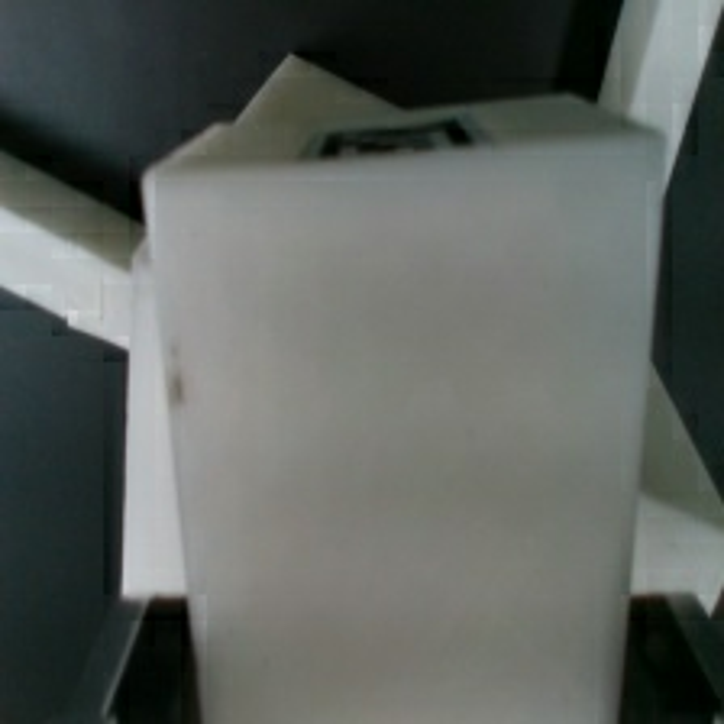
(1) Ranking the spot at (92,360) and the spot at (176,40) by distance from the camera, which comes out farther?
Solution: spot at (92,360)
(2) Which is closest to the camera between the spot at (4,392) and the spot at (337,79)?
Solution: spot at (337,79)
(3) Tell me how far into the scene the spot at (140,192) sits, measured from the camera. Answer in centimetres. Number only.
Solution: 23.3
(4) I want to know how far the spot at (702,195) is from the camera. Answer in centimetres. Number only.
Solution: 21.5
(5) How far back from the lens is the spot at (476,88), in centimetres? Number only.
Solution: 21.2
